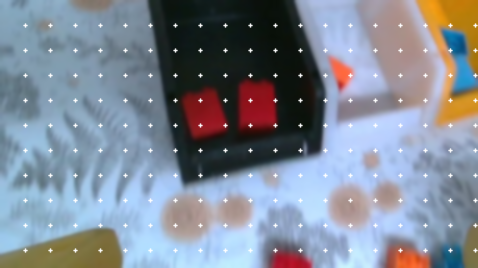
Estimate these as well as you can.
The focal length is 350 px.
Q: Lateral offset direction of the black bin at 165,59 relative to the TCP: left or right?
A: Going by the photo, left.
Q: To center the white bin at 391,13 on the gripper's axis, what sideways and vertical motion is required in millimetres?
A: 105 millimetres to the right and 7 millimetres up to line up with the white bin at 391,13.
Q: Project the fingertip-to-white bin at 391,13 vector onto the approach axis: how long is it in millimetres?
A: 296 millimetres.
